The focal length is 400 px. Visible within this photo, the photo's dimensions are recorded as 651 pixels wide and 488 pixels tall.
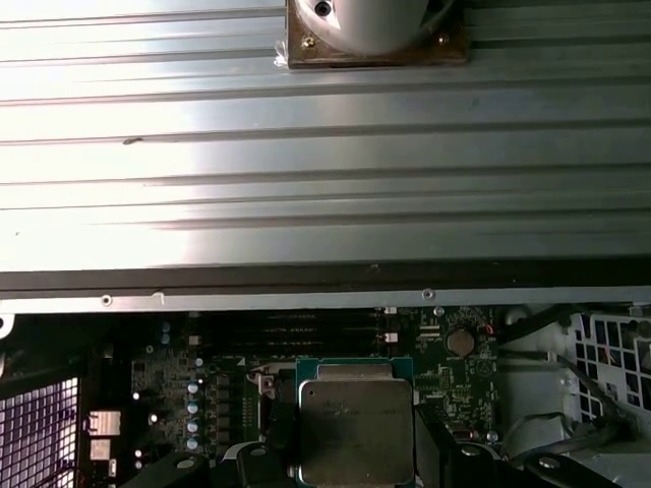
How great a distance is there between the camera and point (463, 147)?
0.349 metres

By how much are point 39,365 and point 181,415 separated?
11.8 centimetres

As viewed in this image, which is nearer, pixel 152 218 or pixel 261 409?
pixel 261 409

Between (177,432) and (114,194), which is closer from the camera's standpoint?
(177,432)

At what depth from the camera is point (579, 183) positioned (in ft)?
1.121

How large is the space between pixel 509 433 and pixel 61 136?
460 millimetres

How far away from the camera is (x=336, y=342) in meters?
0.312

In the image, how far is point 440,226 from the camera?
343 millimetres

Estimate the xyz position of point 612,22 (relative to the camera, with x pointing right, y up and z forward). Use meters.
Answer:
(0.257, 0.203, 0.357)

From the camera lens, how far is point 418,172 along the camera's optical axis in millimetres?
348

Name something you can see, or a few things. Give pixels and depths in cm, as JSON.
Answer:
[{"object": "chip", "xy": [356, 422], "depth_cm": 13.9}]

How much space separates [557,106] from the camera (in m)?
0.349

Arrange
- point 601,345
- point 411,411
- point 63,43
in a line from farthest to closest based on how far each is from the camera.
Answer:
point 63,43
point 601,345
point 411,411

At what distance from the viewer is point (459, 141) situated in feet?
1.147

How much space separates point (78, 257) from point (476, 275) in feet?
1.100

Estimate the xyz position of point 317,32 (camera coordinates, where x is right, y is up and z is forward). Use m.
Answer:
(-0.007, 0.191, 0.350)

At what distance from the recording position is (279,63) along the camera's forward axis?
364 millimetres

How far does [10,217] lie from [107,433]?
0.712 feet
